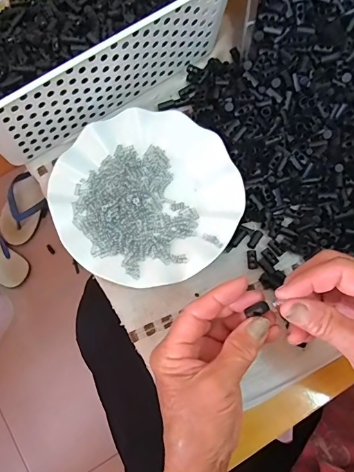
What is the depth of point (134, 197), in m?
0.386
